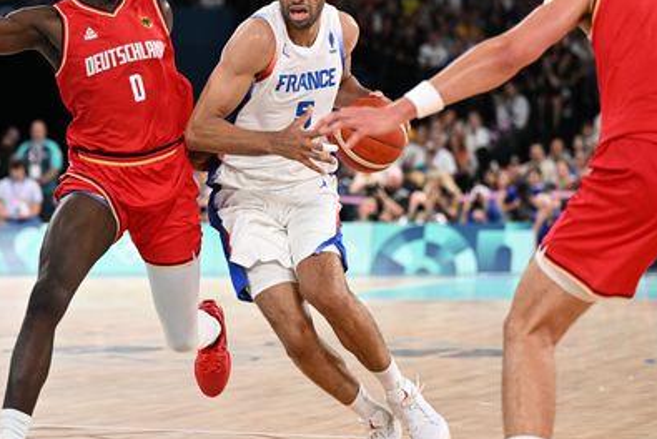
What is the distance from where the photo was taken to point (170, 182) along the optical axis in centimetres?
644

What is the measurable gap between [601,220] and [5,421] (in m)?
2.37

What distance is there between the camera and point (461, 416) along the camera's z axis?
770 cm

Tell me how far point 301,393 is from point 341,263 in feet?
7.85

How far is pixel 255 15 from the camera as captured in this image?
633cm

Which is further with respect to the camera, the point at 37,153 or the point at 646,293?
the point at 37,153

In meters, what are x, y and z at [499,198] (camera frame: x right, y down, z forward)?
(2.15, -0.26, 19.66)

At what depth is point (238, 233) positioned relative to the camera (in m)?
6.43

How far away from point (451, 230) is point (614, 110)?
14.2 m

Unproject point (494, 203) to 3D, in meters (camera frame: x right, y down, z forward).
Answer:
(2.08, -0.20, 19.55)

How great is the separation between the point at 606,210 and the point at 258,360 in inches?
232

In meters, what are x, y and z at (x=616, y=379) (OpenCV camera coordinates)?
(1.65, 0.92, 9.01)

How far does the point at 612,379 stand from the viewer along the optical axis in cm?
901

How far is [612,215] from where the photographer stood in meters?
4.51

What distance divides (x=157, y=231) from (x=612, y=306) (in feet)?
27.6

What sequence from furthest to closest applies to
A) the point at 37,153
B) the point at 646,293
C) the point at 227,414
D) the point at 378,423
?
the point at 37,153, the point at 646,293, the point at 227,414, the point at 378,423

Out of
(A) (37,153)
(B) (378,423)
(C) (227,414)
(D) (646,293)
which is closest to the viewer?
(B) (378,423)

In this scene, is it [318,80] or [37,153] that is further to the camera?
[37,153]

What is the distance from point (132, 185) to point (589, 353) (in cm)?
493

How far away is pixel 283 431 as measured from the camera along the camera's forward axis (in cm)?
723

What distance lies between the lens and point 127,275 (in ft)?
64.2

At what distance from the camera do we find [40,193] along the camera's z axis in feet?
66.0

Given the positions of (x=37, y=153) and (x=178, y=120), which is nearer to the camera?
(x=178, y=120)
